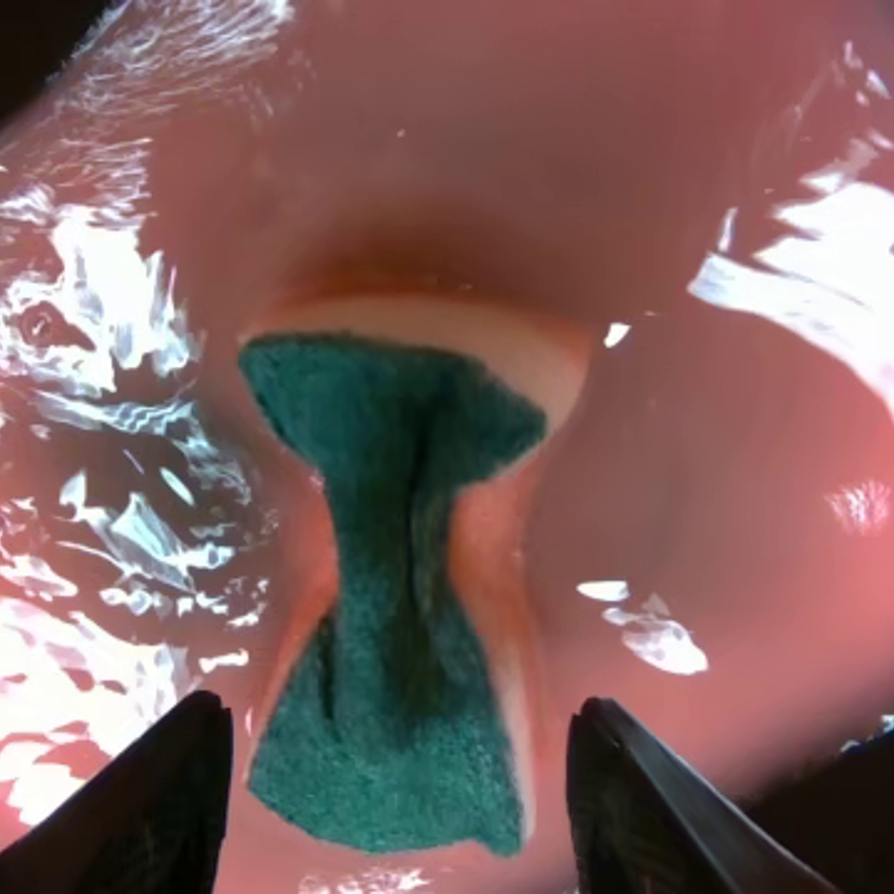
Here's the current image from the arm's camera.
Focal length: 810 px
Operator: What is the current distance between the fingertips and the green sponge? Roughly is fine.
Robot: roughly 4 centimetres
